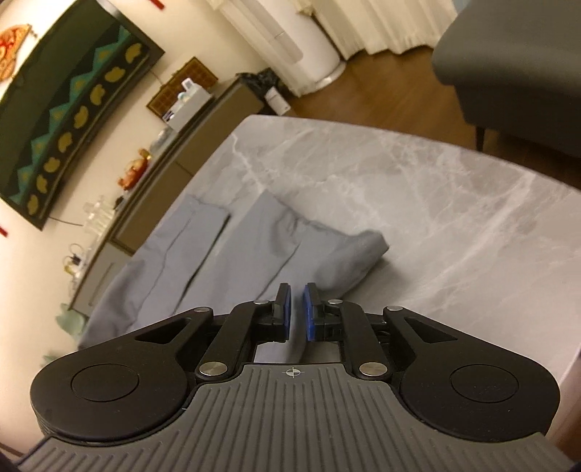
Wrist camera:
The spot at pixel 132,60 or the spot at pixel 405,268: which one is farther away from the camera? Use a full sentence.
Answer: Between the spot at pixel 132,60 and the spot at pixel 405,268, the more distant from the lens is the spot at pixel 132,60.
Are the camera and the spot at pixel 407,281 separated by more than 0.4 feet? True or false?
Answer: true
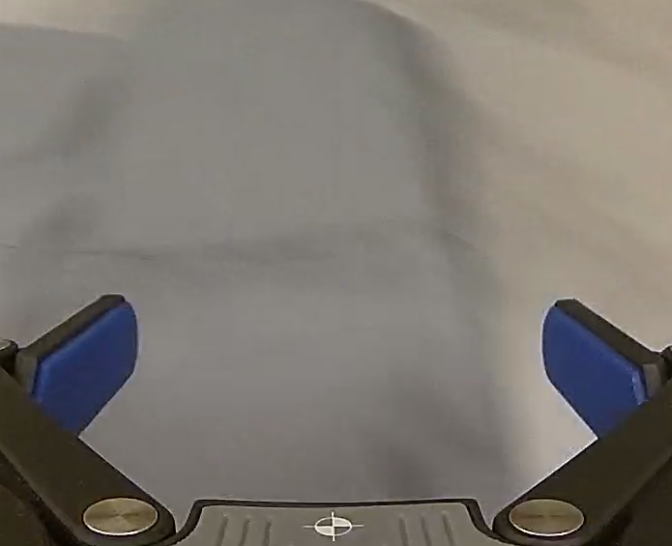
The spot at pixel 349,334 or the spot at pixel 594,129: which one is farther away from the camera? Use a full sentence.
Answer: Between the spot at pixel 349,334 and the spot at pixel 594,129, the more distant from the lens is the spot at pixel 594,129.
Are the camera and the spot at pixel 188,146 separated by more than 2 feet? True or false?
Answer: false
